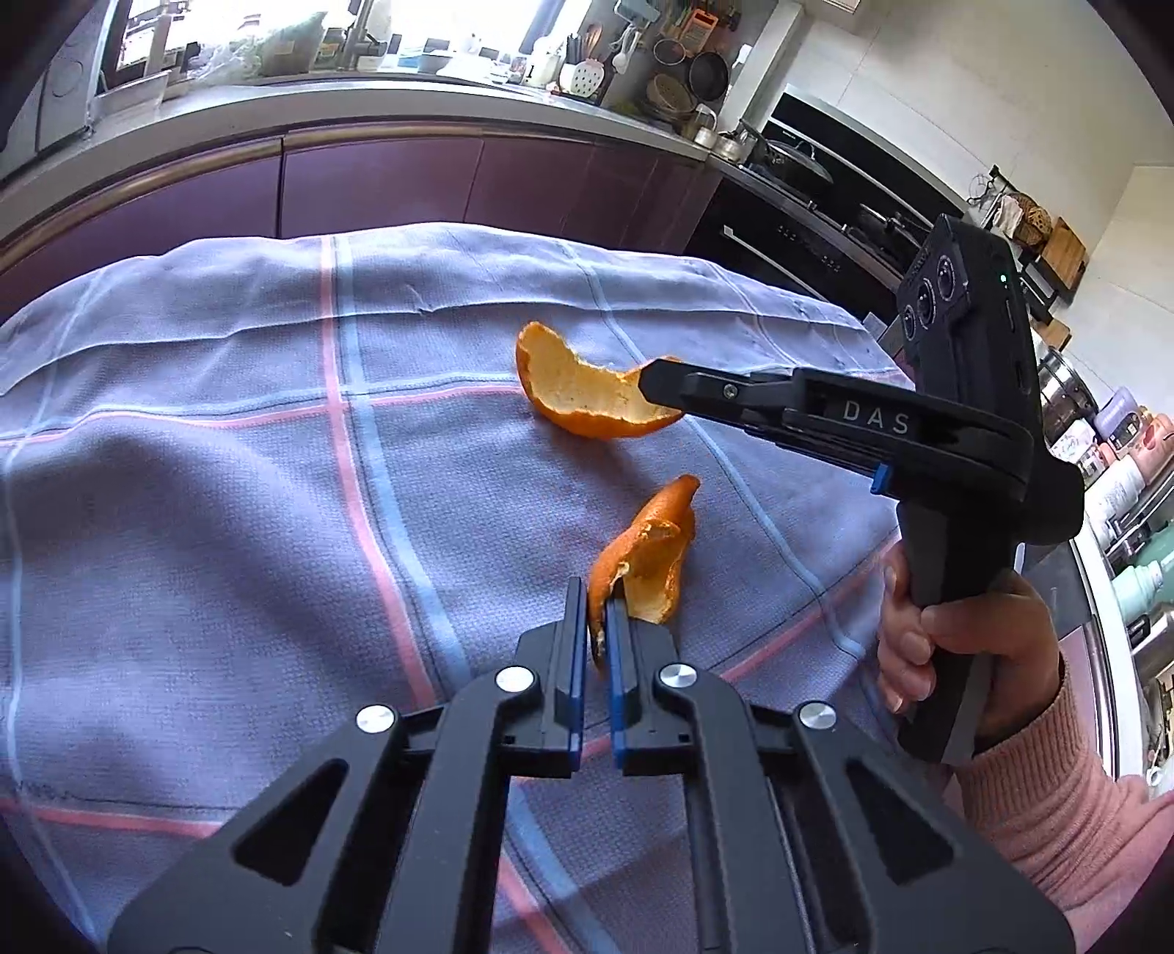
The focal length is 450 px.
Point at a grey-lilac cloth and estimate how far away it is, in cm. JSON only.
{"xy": [291, 498], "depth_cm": 12.7}
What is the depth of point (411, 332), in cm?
20.6
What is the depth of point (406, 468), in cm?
15.9
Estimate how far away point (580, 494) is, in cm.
18.3
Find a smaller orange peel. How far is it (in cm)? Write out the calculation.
Position in the image: (596, 402)
Endpoints: (516, 360), (665, 426)
Size in pixels = sqrt((665 - 516)^2 + (426 - 360)^2) = 163 px
Physical size: about 7.0 cm
Distance from the camera = focal length * physical size / size in pixels = 450 * 7.0 / 163 = 19.3 cm
